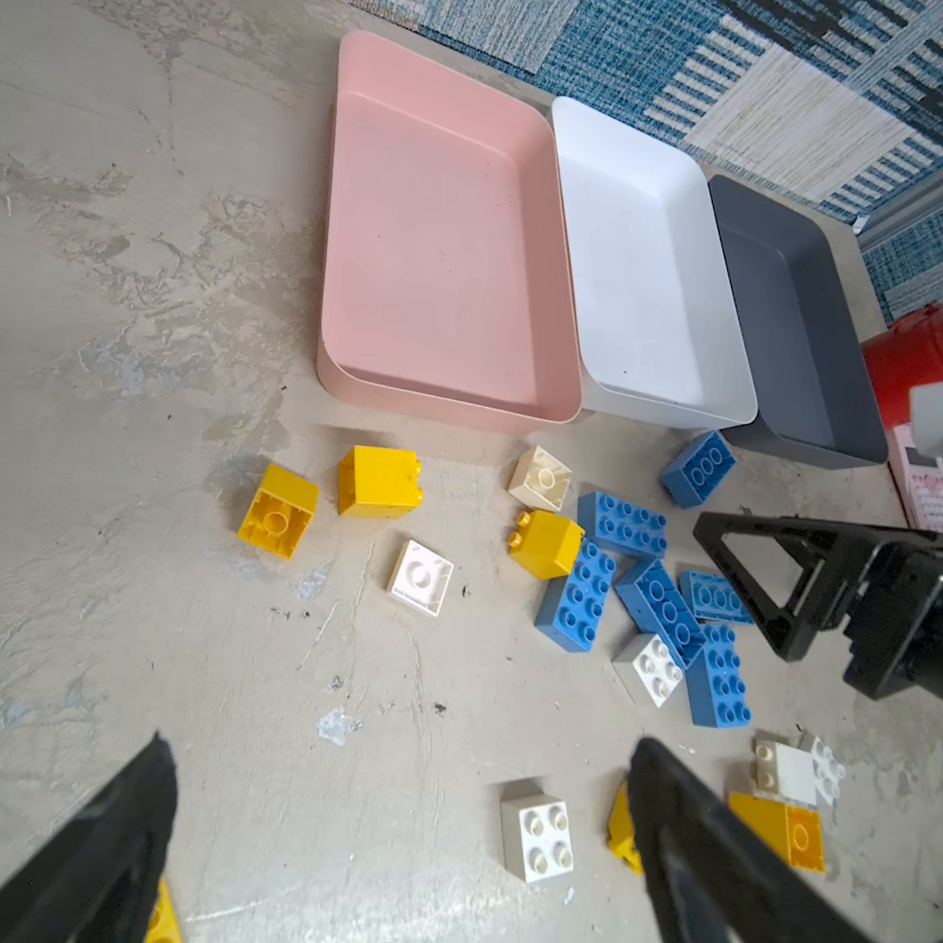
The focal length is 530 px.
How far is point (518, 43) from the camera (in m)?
0.523
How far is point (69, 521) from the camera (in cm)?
26.2
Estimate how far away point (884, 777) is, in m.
0.435
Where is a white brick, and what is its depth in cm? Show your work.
Position in the image: (535, 839)
Edges: (503, 843), (570, 834)
Size in pixels = √((570 - 503)² + (843 - 834)²) = 68 px
Physical size ≈ 3.7 cm
Depth = focal length · physical size / size in pixels = 530 · 3.7 / 68 = 28.8 cm
